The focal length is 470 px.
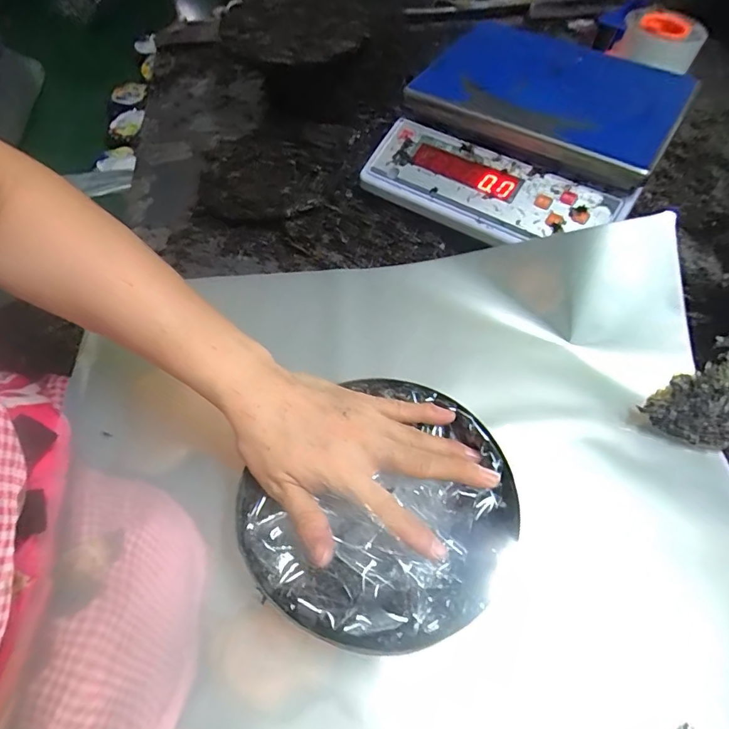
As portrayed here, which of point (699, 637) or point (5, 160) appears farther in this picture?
point (699, 637)

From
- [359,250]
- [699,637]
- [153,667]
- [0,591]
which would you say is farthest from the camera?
[359,250]

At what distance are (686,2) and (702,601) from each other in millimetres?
704

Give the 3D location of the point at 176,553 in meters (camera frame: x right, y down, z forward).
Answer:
(-0.203, 0.204, 0.506)

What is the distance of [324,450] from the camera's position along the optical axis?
0.31 meters

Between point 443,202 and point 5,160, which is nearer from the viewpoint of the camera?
point 5,160

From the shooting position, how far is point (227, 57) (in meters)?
0.73

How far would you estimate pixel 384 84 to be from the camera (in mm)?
654

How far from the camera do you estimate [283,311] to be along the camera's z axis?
51.3 cm

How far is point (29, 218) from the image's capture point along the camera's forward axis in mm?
294

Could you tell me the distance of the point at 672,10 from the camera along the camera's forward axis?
0.60 metres

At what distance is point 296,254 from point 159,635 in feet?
1.35

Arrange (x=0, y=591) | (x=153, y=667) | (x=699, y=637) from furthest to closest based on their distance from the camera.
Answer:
1. (x=153, y=667)
2. (x=699, y=637)
3. (x=0, y=591)

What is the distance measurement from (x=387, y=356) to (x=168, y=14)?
2.08 metres

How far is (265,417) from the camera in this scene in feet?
1.03

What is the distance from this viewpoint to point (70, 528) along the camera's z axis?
41.2 cm

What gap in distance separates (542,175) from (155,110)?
0.58 metres

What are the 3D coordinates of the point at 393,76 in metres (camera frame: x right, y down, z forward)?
(0.040, -0.401, 0.653)

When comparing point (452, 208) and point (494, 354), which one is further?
point (452, 208)

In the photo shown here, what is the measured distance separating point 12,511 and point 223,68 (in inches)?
28.66

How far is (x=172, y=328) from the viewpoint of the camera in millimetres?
311

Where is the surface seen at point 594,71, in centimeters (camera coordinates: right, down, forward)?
(25.7, -32.7, 52.3)

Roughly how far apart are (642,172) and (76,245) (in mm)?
472
